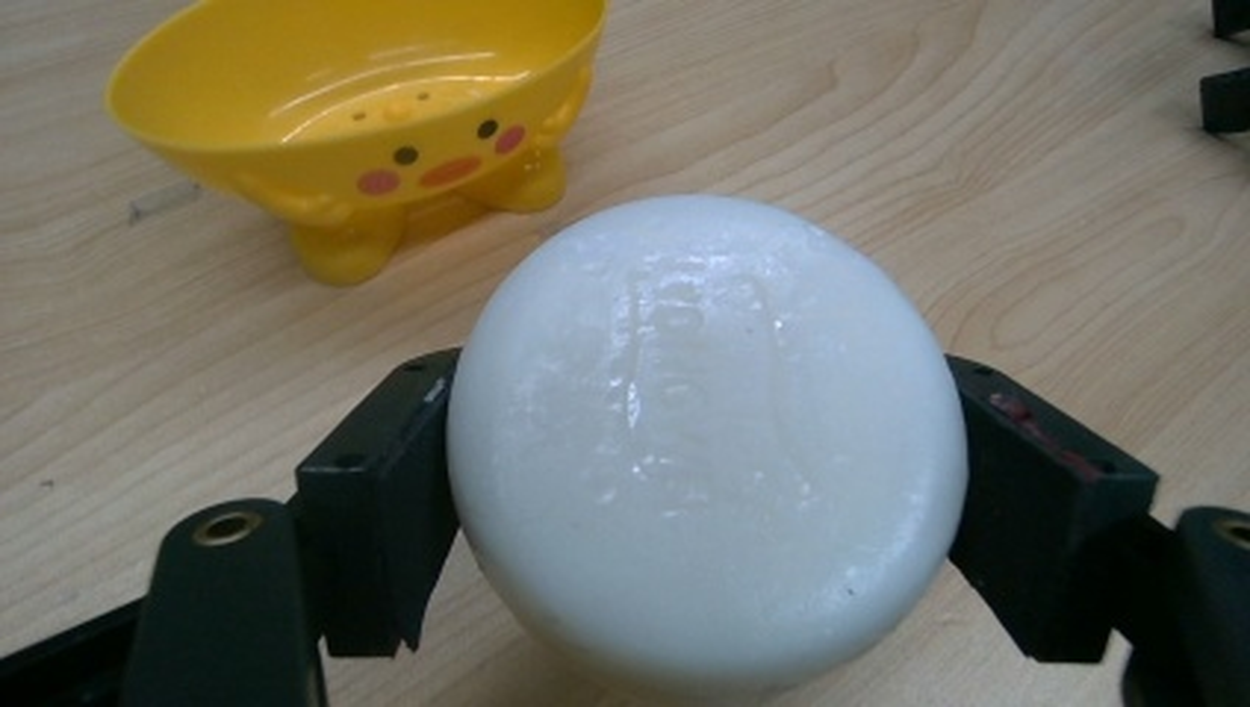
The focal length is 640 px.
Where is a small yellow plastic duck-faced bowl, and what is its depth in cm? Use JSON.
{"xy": [352, 110], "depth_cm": 19.2}
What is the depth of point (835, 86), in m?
0.257
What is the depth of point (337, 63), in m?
0.188
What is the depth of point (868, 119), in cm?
24.8
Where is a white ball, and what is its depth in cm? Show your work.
Pixel: (706, 425)
Edge pixels: (449, 447), (962, 447)
Apparent span = 962 - 449 = 513 px
Real span ≈ 6.0 cm
Depth = focal length * real span / apparent span = 640 * 6.0 / 513 = 7.5 cm
